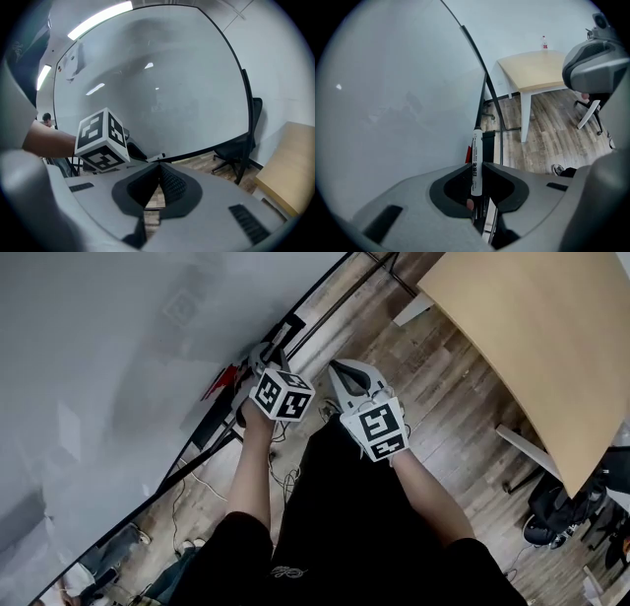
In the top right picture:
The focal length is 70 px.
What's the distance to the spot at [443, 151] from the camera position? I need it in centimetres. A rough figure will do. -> Looks like 10 centimetres.
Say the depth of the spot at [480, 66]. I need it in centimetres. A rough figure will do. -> 35 centimetres from the camera.
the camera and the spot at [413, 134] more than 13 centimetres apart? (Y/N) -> N
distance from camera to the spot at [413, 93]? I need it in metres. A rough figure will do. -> Maybe 0.07 metres.
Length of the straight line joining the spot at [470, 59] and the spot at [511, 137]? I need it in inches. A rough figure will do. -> About 38 inches.
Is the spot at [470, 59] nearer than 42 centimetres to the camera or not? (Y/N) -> Y
